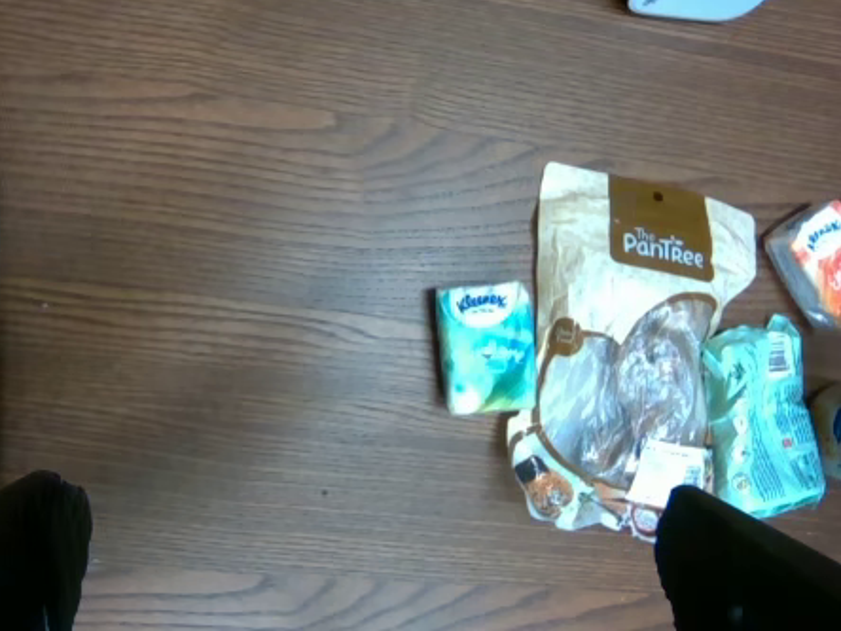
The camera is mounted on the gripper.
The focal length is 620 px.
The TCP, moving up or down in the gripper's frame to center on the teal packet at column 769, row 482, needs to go 0.206 m down.
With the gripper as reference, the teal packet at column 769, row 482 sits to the right.
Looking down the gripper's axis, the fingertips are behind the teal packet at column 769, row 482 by 0.223 m.
